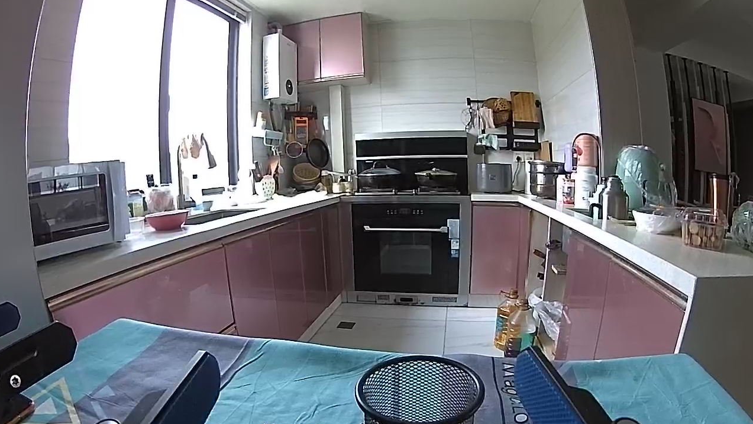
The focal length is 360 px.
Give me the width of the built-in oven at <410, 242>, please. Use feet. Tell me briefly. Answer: Close to 2.6 ft.
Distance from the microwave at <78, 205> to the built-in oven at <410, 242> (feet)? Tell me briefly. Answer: My estimate is 6.7 ft.
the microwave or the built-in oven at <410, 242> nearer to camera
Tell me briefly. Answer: It looks like the microwave is nearer.
